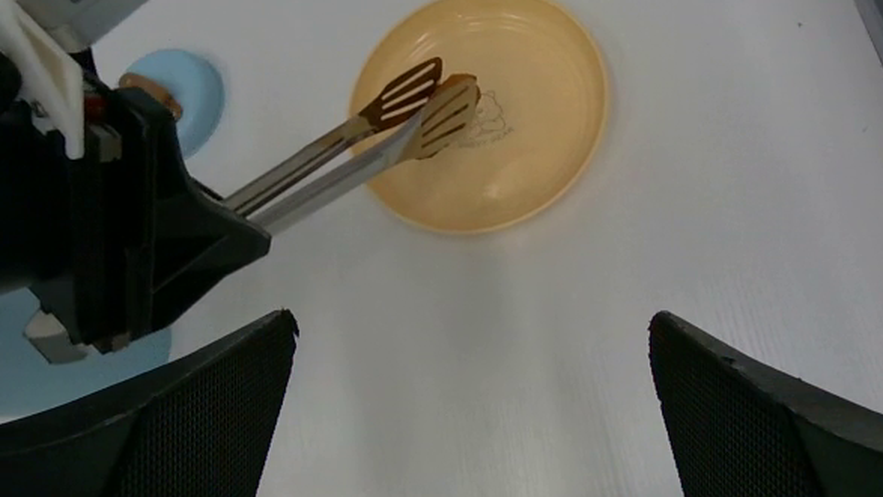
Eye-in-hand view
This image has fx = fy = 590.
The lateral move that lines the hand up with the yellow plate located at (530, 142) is 4 cm right.
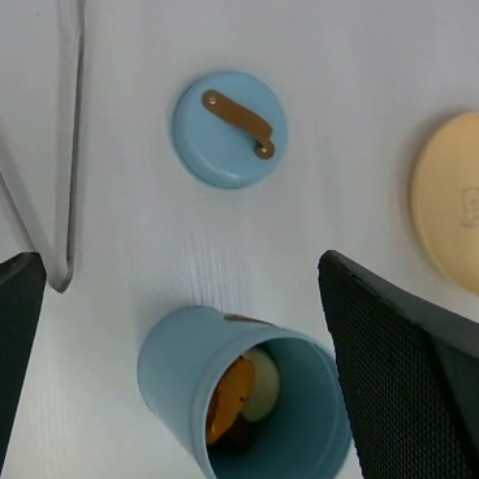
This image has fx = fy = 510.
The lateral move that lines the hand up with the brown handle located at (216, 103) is 3 cm right.
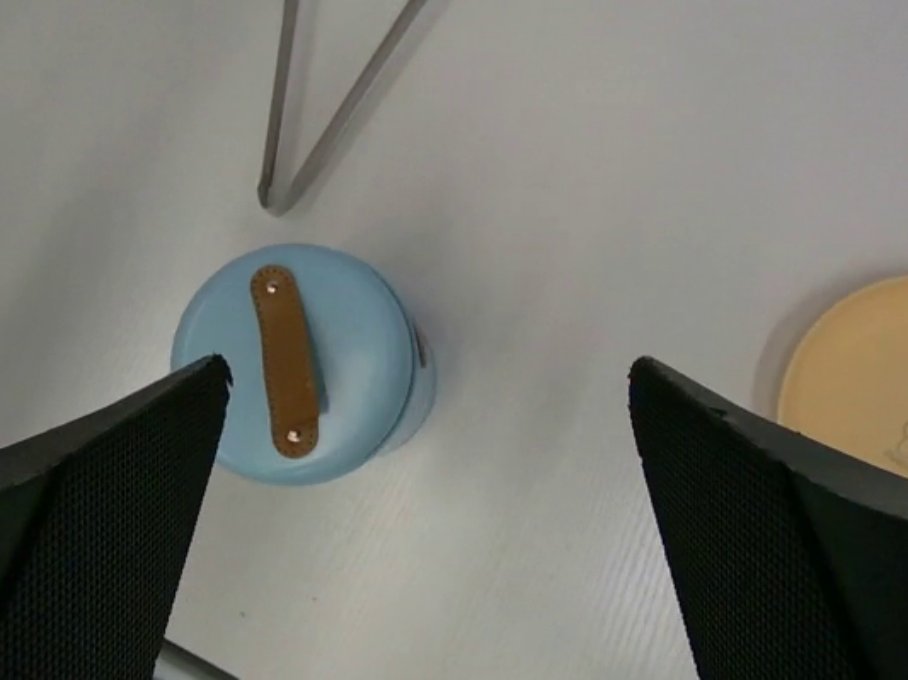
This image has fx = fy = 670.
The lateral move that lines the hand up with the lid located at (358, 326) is 3 cm left.
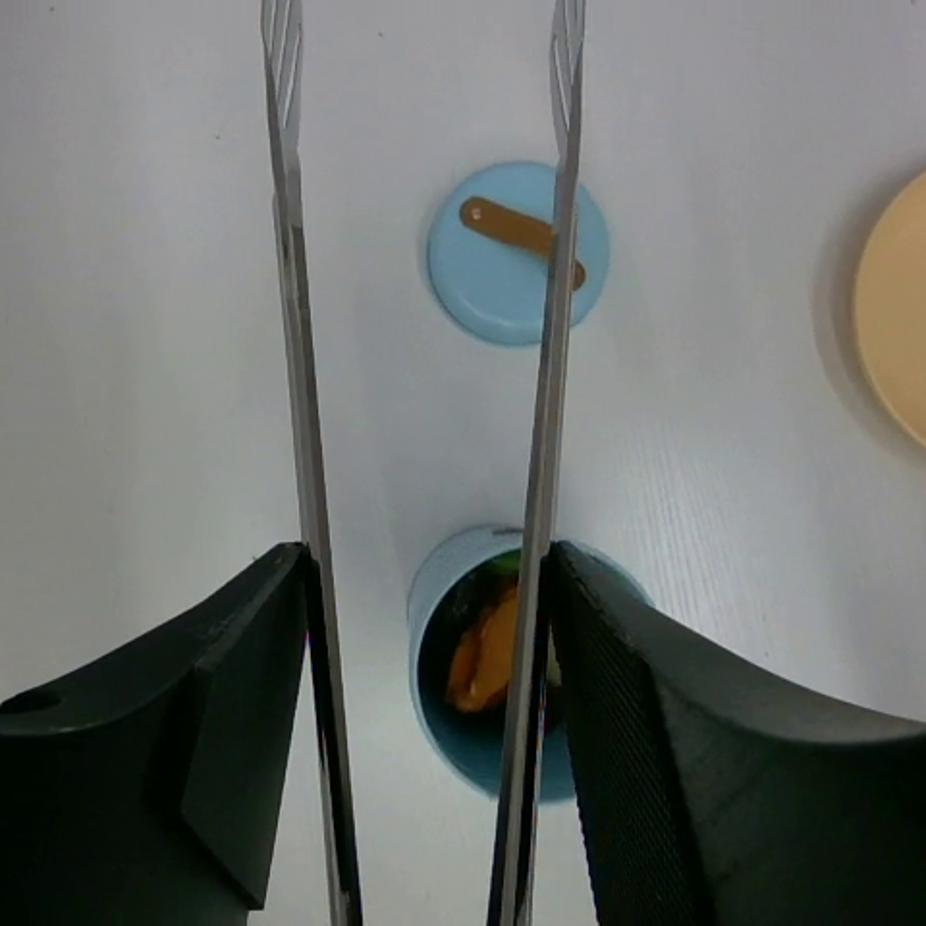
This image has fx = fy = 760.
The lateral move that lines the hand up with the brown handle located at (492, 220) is 4 cm right.
